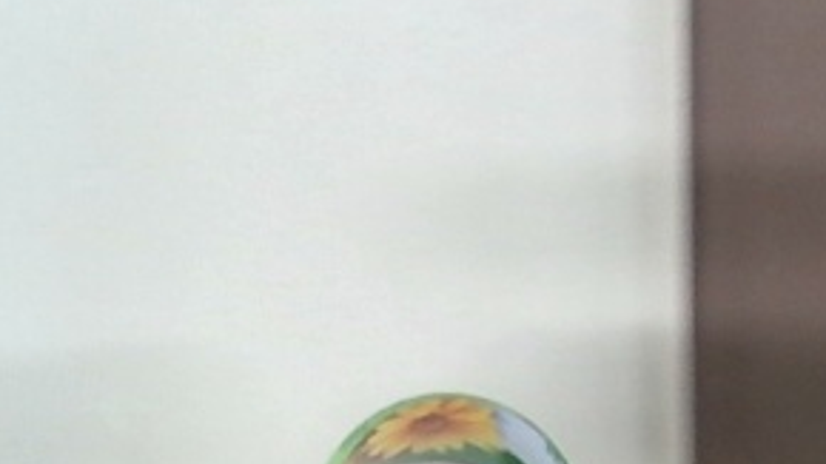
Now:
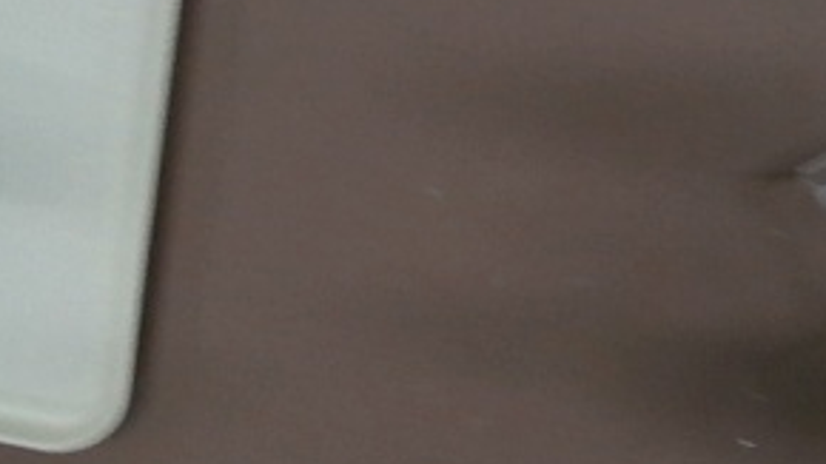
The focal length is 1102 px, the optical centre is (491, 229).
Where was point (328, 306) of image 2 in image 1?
out of view
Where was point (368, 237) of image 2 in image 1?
out of view
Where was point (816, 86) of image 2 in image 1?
out of view
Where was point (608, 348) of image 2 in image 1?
out of view
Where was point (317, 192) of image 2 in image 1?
out of view
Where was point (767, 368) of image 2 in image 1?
out of view
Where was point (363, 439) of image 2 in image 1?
out of view
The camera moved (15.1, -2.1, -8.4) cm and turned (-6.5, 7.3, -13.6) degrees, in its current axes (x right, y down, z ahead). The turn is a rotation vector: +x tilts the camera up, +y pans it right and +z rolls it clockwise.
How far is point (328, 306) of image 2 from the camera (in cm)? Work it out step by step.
Same point in image 1: out of view, so can't triangulate
Depth ≈ 45.7 cm
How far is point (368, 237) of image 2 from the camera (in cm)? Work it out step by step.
Same point in image 1: out of view, so can't triangulate
Depth ≈ 44.6 cm
